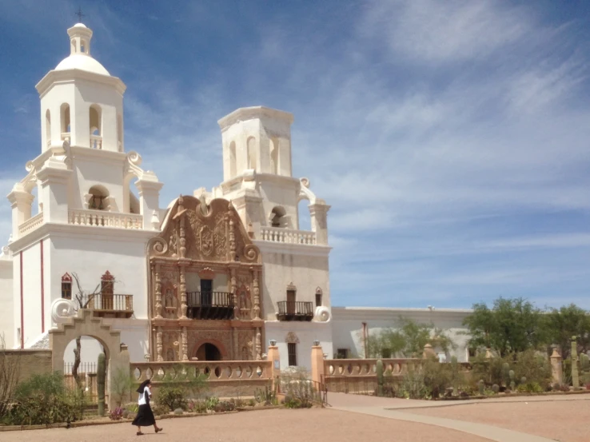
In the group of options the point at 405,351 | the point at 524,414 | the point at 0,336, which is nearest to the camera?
the point at 524,414

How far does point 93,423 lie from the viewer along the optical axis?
22.8 metres

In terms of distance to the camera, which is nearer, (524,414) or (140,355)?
(524,414)

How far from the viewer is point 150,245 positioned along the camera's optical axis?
36.5 m

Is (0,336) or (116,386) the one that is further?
(0,336)

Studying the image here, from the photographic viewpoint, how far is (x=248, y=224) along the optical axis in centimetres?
4009

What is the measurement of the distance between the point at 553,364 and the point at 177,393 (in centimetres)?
1984

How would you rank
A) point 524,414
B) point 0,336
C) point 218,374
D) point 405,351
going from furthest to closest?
point 405,351, point 0,336, point 218,374, point 524,414

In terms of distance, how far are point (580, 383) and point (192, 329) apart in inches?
720

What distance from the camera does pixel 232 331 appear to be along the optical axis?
38219 millimetres

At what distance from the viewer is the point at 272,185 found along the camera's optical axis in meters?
42.6

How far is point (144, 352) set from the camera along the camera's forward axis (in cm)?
3506

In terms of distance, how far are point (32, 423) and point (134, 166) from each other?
17842 millimetres

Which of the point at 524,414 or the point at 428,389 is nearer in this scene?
the point at 524,414

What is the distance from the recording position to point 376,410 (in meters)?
25.9

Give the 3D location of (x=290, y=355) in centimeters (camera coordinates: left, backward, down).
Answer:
(21, -4003, 656)

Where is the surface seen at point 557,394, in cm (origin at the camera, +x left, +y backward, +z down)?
(-1096, -3422, 724)

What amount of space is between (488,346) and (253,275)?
1487 cm

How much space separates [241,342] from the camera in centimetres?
3850

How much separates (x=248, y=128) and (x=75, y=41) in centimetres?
952

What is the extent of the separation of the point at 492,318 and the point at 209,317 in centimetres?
1701

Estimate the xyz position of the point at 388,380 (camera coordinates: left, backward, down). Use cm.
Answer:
(-380, -3347, 649)

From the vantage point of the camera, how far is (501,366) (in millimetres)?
34906
